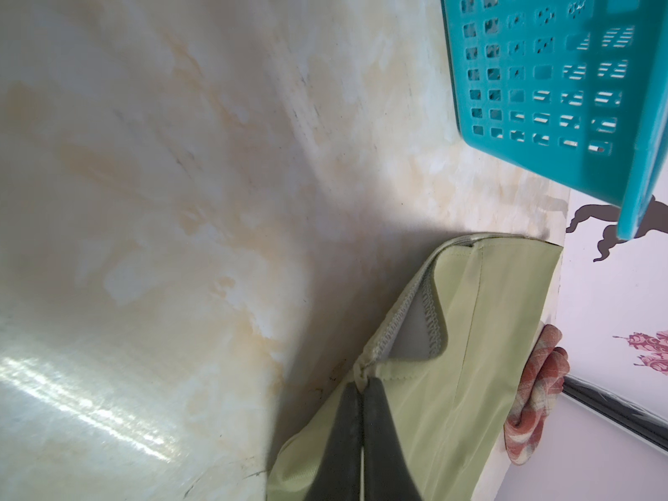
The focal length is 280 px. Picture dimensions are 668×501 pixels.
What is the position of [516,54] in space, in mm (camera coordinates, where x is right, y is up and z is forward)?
(89, 89, 126)

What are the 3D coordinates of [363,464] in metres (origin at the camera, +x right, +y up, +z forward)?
(0.008, -0.050, 0.071)

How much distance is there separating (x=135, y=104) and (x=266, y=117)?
0.135ft

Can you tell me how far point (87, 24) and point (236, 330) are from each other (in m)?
0.104

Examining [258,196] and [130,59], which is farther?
[258,196]

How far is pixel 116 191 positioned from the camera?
0.091 meters

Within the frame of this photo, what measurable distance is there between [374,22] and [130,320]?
153mm

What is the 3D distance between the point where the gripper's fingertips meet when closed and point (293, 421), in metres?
0.084

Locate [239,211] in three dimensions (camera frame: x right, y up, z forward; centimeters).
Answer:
(-3.7, 1.5, 11.4)

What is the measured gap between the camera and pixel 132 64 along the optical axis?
0.278 feet

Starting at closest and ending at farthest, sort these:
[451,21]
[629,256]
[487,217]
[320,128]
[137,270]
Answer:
[137,270], [320,128], [451,21], [487,217], [629,256]

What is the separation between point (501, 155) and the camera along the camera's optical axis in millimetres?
165

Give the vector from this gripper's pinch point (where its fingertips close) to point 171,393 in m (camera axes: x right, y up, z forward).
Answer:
(-0.071, -0.005, 0.021)

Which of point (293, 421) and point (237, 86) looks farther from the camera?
point (293, 421)

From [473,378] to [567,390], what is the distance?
78.6 centimetres

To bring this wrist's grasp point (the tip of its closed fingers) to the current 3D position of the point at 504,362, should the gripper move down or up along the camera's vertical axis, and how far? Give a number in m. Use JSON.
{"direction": "down", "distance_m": 0.096}

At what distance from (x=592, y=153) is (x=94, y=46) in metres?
0.189

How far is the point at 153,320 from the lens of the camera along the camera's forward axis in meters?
0.106

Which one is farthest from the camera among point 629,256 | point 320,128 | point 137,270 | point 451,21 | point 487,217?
point 629,256

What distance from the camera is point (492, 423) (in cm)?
38.1

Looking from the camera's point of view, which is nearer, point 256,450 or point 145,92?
point 145,92

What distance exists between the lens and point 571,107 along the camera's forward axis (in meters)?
0.117

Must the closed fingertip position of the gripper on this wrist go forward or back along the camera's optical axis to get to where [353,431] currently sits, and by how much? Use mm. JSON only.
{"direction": "back", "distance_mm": 24}

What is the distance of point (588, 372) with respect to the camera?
2.500 feet

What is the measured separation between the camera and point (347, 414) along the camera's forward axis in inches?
3.07

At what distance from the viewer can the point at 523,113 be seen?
141mm

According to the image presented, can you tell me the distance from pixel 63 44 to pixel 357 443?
121 mm
